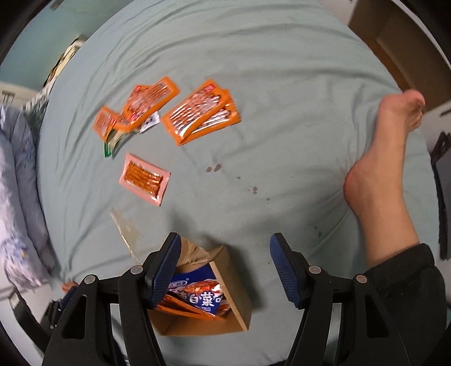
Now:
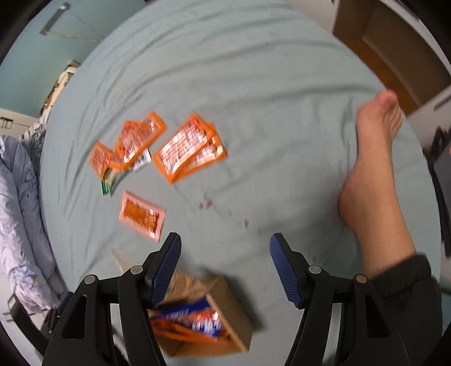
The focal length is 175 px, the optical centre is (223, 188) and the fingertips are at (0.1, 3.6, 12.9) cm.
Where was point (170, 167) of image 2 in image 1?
[180, 129]
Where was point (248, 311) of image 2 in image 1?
[248, 285]
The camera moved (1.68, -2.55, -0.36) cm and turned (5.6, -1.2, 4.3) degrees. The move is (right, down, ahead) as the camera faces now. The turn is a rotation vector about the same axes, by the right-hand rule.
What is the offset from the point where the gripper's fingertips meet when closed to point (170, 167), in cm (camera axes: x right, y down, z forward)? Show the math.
Same point in image 1: (180, 129)
Lens distortion: too large to triangulate
Estimated depth ≈ 25.8 cm
Right of the camera ≈ -8.2 cm
Down from the camera ≈ -3.3 cm
From the fingertips = (right, down, depth) - fingertips = (-8.2, -3.3, 25.8) - (0.1, 3.6, 12.9) = (-8.3, -6.9, 12.9) cm
Between the fingers? no
